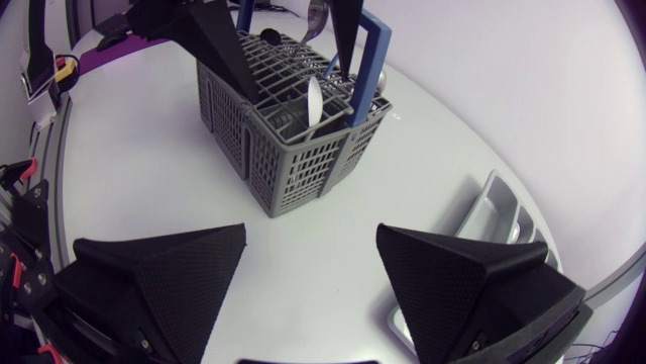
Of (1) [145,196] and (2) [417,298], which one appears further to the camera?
(1) [145,196]

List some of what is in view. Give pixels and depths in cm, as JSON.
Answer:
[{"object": "organizer", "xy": [497, 214], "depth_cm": 34.3}]

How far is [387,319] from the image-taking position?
20.3cm

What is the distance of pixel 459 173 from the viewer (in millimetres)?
398

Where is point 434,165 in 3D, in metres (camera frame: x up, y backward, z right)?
(0.010, -0.389, 0.226)

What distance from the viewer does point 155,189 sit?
235 millimetres

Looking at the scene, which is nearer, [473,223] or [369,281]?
[369,281]

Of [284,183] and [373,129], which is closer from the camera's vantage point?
[284,183]

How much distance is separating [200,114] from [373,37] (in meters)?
0.285

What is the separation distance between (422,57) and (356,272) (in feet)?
2.151

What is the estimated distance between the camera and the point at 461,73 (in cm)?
52.4

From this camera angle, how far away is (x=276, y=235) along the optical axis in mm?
242

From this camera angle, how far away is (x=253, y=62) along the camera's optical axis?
0.233m

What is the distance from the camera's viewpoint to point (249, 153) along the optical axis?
0.223m

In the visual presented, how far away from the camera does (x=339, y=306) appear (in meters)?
0.205

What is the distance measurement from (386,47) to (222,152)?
9.50 inches

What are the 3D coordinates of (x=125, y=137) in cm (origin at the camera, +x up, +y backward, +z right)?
(5.2, -26.7, -29.4)

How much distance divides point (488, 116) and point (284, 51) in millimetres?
601
